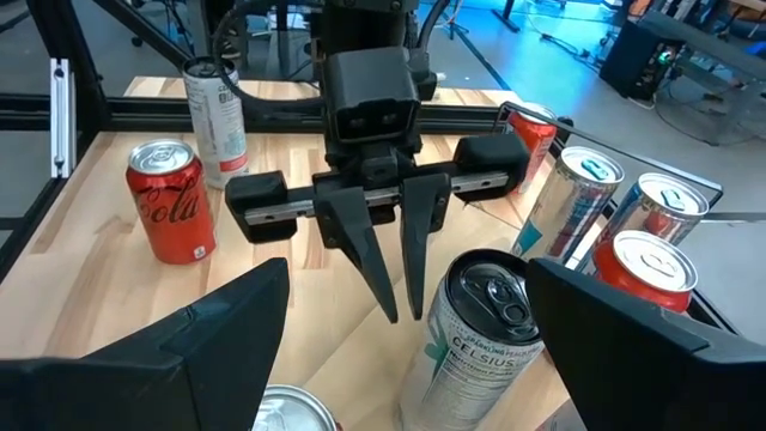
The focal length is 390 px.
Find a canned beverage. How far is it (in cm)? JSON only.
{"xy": [583, 180], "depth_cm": 31.1}
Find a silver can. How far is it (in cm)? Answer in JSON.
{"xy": [663, 207], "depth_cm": 29.4}
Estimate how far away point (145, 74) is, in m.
2.186
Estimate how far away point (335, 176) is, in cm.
23.3
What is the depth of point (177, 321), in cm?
6.9
